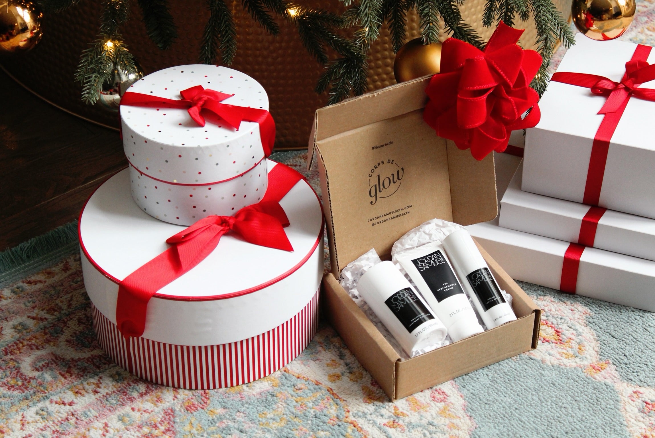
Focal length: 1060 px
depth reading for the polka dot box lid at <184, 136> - 1.18 meters
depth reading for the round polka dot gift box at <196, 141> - 1.17 meters
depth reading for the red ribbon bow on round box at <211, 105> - 1.21 meters
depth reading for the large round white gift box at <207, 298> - 1.15 meters
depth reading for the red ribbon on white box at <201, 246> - 1.19 meters
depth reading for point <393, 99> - 1.24 meters
